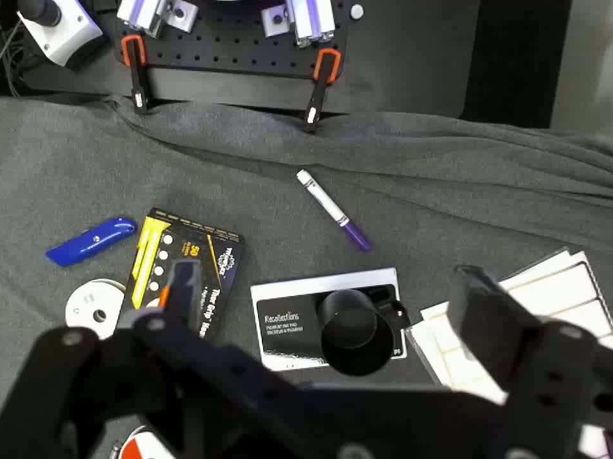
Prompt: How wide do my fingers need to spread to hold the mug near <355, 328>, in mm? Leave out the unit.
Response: 92

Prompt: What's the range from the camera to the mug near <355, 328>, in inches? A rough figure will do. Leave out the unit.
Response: 24

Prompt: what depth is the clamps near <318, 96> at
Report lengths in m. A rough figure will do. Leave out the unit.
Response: 0.61

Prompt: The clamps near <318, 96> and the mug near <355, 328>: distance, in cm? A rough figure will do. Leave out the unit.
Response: 30

